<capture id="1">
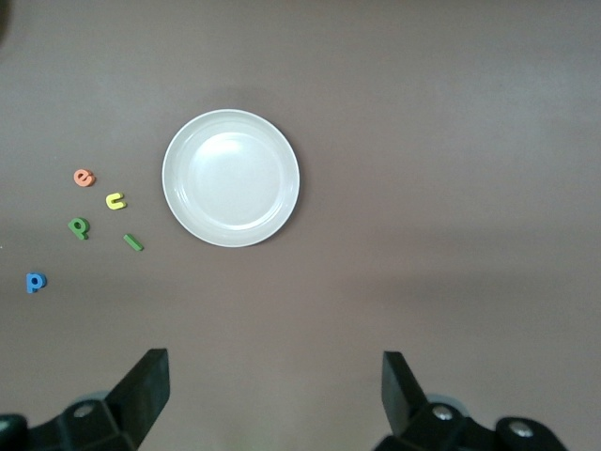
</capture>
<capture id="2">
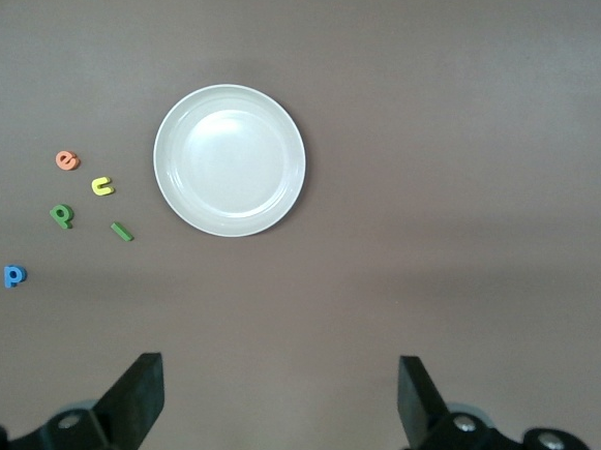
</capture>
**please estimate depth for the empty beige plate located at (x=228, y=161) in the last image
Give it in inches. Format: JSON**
{"value_in": 21.4}

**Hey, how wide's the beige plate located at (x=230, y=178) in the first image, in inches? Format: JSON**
{"value_in": 7.9}

